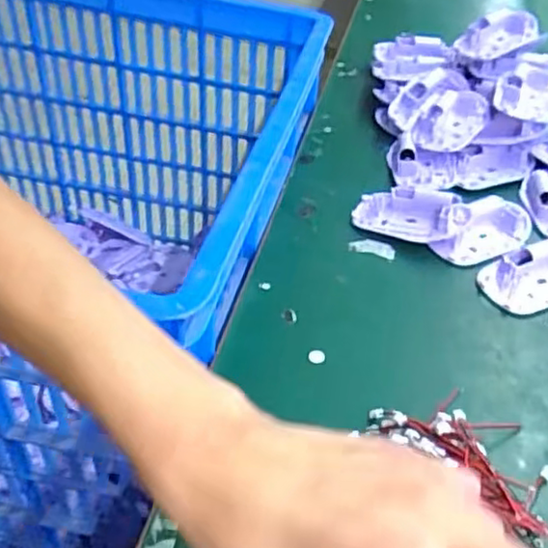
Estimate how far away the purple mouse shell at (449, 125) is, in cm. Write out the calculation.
Edges: (413, 121), (488, 121)
Real size ≈ 7.2 cm
Size in pixels = 488 − 413 = 75 px
Focal length ≈ 660 px
Distance = focal length × real size ÷ size in pixels = 660 × 7.2 ÷ 75 = 63.4 cm
